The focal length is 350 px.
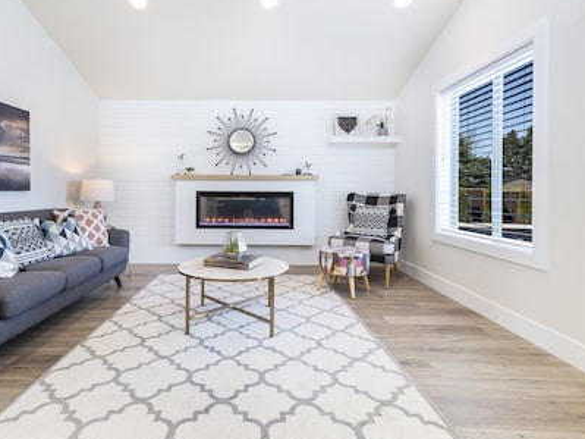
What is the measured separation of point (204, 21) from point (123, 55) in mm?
1111

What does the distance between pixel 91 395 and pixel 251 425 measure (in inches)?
32.7

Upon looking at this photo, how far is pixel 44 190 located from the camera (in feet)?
11.6

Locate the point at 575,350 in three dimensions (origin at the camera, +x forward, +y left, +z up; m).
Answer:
(2.33, -1.65, -0.77)

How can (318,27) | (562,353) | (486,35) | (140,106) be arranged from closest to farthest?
(562,353) < (486,35) < (318,27) < (140,106)

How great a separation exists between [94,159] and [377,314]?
404 centimetres

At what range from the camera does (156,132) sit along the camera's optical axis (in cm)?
472

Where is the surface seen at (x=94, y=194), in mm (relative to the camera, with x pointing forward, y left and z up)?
(3894, 2357, 297)

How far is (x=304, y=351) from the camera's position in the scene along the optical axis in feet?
7.55

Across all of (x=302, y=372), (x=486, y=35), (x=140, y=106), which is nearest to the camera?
(x=302, y=372)

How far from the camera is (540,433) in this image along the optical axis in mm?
1661

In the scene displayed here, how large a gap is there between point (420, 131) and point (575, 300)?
2539 mm

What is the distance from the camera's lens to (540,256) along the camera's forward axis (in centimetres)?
258

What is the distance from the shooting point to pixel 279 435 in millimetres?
1495

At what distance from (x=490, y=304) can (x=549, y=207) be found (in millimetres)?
937

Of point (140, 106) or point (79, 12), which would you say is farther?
point (140, 106)

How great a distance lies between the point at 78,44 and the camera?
3.67 meters

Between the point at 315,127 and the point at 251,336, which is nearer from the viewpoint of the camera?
the point at 251,336

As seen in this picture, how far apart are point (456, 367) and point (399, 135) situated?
11.2 feet

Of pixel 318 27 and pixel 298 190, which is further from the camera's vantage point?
pixel 298 190

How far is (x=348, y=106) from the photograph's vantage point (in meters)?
5.00

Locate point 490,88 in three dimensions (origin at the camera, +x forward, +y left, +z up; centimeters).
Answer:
(328, -170, 115)

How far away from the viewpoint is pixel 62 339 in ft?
7.54
